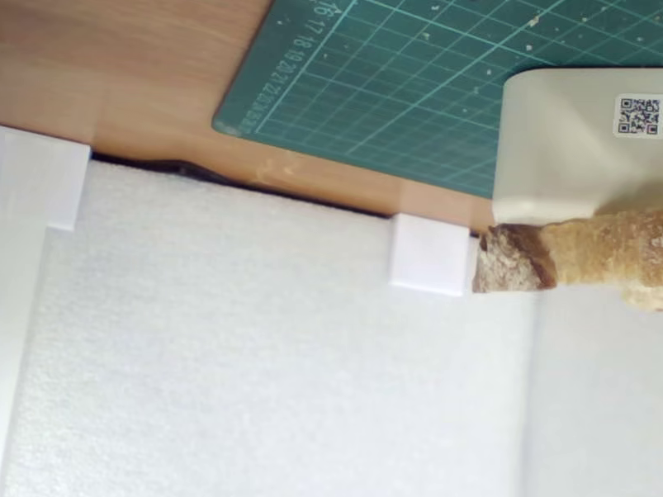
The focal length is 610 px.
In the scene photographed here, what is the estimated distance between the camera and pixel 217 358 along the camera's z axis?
504 millimetres

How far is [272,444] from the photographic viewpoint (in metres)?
0.51

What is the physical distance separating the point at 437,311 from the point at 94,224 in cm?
30.1

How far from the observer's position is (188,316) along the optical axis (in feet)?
1.64

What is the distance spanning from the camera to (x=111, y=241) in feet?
1.60

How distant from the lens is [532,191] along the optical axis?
0.24m

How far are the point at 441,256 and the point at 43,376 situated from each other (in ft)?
1.11

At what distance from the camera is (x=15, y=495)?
1.479 feet

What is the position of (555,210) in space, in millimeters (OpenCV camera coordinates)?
(85, -14, 232)

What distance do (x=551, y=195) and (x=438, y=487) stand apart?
1.314 feet

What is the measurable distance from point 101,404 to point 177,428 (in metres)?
0.06

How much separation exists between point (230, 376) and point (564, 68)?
0.36 meters

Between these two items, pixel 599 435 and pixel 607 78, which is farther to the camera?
pixel 599 435

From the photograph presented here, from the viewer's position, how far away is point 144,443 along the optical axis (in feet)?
1.58

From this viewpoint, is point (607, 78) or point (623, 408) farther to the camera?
point (623, 408)

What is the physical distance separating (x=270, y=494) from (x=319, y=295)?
16.7 centimetres

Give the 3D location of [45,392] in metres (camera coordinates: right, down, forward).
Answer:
(-0.207, 0.105, 0.464)

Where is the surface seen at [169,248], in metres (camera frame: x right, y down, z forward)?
(-0.129, 0.000, 0.501)

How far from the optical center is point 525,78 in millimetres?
245

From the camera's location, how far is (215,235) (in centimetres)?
51.3
